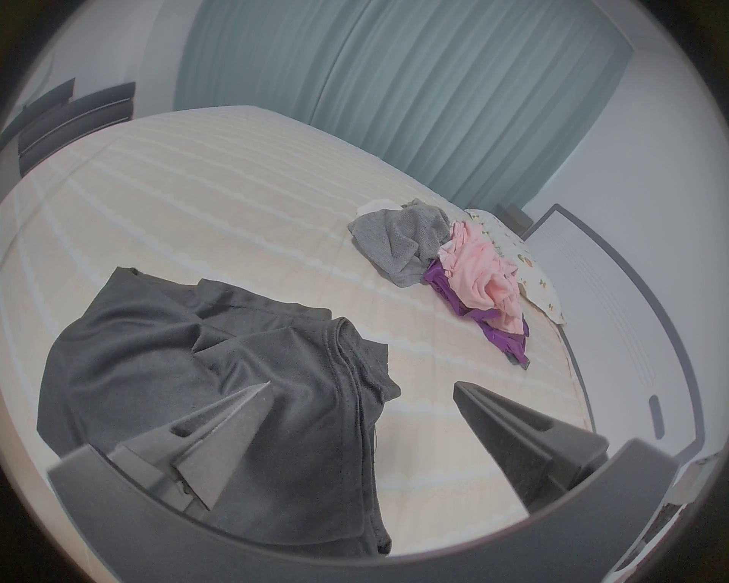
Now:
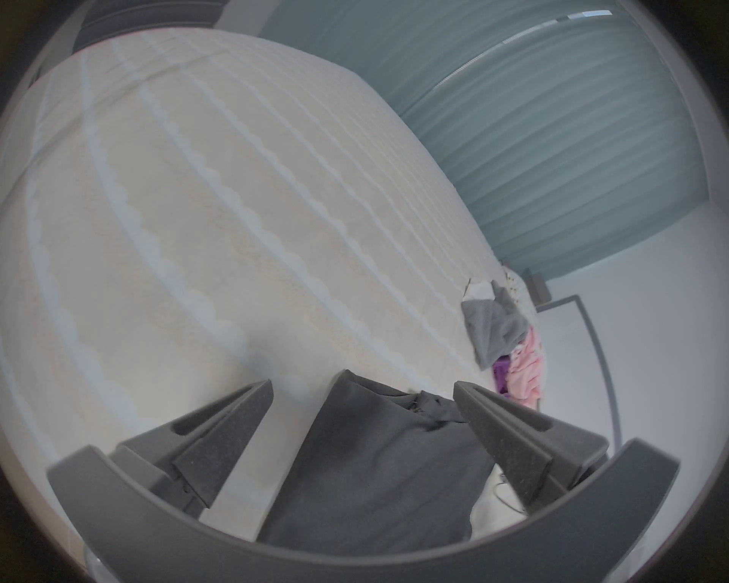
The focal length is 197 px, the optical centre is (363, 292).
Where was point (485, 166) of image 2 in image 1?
[405, 127]
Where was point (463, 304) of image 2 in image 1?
[349, 225]
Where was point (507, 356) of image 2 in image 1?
[436, 260]
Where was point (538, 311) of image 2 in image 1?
[523, 238]
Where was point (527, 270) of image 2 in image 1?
[498, 206]
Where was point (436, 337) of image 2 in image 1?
[277, 250]
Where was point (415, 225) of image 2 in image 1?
[272, 180]
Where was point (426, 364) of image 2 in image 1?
[248, 271]
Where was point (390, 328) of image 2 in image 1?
[198, 245]
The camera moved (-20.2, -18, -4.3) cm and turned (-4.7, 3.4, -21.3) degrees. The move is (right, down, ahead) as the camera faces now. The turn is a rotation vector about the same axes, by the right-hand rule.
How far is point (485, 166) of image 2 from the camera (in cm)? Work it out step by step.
In image 1: (405, 127)
Lens distortion: too large to triangulate
Depth ≈ 104.6 cm
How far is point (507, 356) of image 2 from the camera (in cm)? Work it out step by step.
In image 1: (436, 260)
Lens distortion: too large to triangulate
Depth ≈ 37.7 cm
